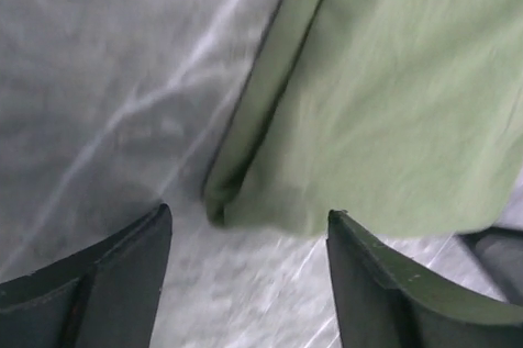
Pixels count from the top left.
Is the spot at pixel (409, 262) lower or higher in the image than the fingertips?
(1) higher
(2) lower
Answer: (2)
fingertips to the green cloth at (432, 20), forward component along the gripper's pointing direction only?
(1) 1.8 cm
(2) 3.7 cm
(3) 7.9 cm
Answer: (3)
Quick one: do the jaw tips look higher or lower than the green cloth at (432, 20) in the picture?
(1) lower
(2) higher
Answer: (1)
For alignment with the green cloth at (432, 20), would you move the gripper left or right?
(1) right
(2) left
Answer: (1)
